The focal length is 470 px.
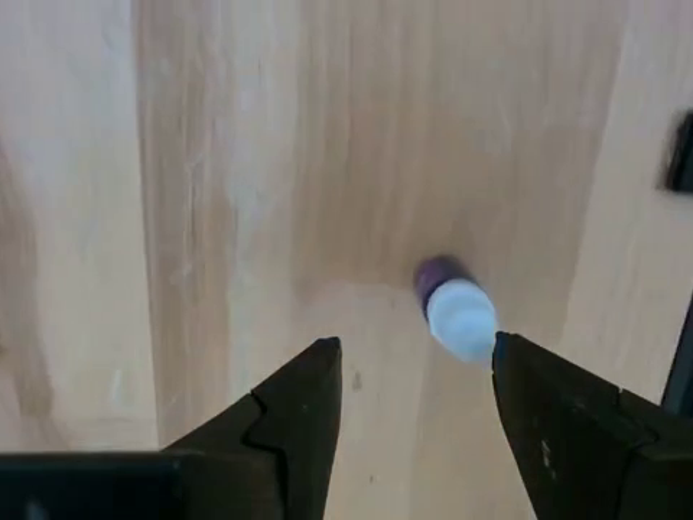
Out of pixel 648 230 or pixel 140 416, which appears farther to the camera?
pixel 140 416

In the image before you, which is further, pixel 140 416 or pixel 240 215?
pixel 140 416

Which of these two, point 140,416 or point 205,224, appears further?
point 140,416

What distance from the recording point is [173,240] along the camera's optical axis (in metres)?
0.153

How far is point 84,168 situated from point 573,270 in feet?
0.528

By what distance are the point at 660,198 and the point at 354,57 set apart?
0.357 feet

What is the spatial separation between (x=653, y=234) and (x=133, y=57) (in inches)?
6.79

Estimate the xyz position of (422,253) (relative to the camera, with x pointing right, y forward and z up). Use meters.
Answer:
(0.025, 0.154, 0.002)

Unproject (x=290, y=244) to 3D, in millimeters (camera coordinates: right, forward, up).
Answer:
(-18, 153, 5)

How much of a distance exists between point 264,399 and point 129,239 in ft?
0.333

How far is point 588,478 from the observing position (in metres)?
0.065

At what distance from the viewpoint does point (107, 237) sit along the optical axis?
15.2 cm

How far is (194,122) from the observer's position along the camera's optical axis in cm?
14.2

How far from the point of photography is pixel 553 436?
0.245 ft

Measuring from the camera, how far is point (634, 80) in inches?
5.42

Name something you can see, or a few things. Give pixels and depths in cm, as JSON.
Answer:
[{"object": "tiny purple bottle", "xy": [455, 306], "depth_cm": 12.2}]

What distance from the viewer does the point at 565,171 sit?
14.6 centimetres

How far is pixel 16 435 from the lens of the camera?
174 mm
